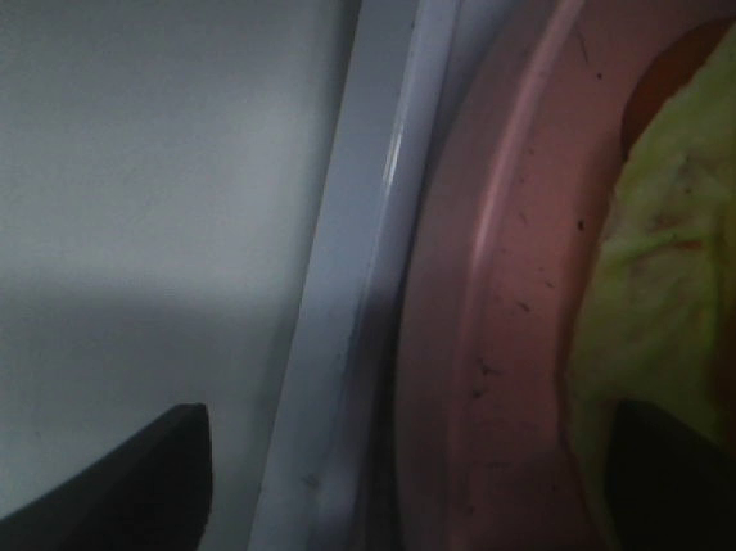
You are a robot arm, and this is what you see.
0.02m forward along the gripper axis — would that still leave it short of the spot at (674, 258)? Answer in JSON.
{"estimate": false}
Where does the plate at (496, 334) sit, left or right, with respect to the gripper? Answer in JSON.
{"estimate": "right"}
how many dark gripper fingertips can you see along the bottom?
there are two, one at each bottom corner.
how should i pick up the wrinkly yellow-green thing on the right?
grip it gently and lift slowly, since it looks soft and could get squashed or torn.
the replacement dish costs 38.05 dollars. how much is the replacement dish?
it costs 38.05 dollars.
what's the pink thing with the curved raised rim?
it looks like a plate or shallow dish with a few dark marks on it.
